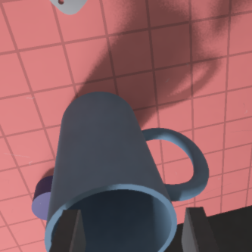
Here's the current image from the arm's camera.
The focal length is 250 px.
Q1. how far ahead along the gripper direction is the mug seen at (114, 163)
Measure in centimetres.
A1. Approx. 2.2cm.

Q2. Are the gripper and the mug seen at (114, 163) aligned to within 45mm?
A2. Yes

